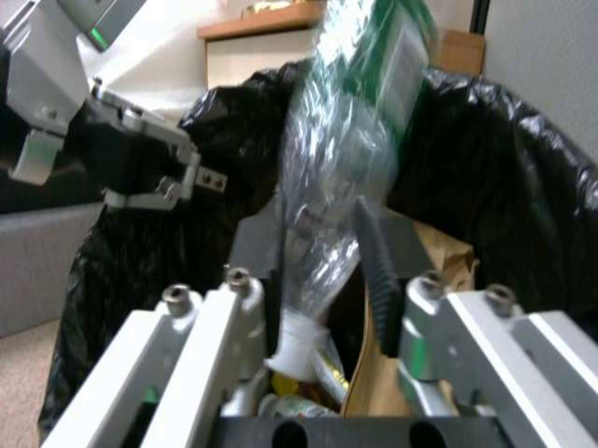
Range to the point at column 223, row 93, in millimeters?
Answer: 200 millimeters
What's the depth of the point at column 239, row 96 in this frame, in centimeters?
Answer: 20.4 centimeters
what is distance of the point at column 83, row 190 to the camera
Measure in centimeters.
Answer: 58.0 centimeters
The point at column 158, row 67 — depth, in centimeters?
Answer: 56.4 centimeters
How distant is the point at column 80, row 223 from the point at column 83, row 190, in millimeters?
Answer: 48 millimeters
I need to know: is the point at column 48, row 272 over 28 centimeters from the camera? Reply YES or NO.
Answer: YES
